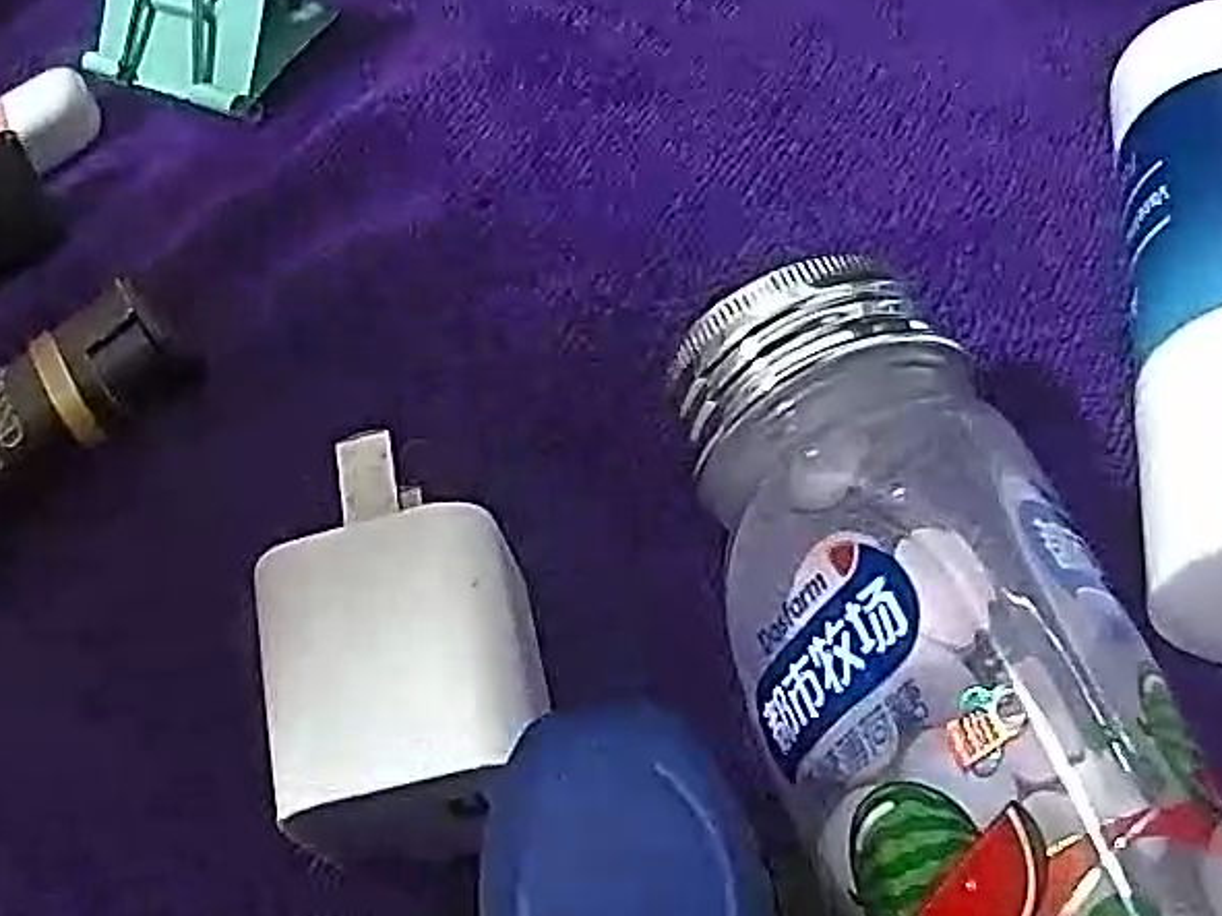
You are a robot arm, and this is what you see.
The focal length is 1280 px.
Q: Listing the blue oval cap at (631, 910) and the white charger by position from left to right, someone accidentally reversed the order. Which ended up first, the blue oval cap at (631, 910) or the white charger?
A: The blue oval cap
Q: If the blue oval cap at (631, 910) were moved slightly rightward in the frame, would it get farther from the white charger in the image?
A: Yes
